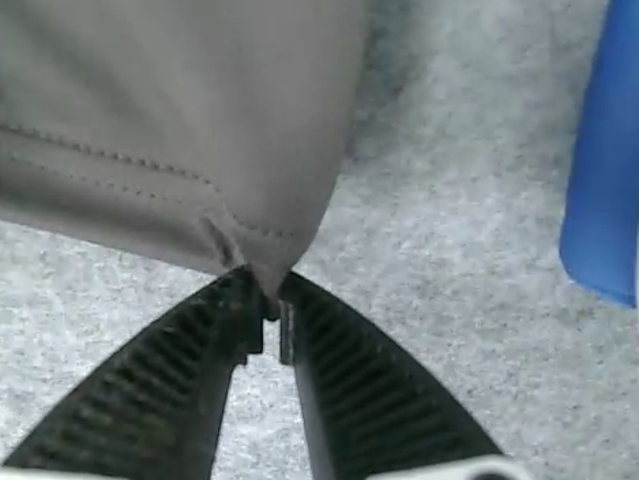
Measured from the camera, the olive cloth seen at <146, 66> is 12.4 cm away.
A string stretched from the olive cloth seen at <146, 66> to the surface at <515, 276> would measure 10.3 cm.
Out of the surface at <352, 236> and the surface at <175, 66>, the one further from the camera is the surface at <352, 236>.
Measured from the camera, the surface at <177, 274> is 16.4 cm away.
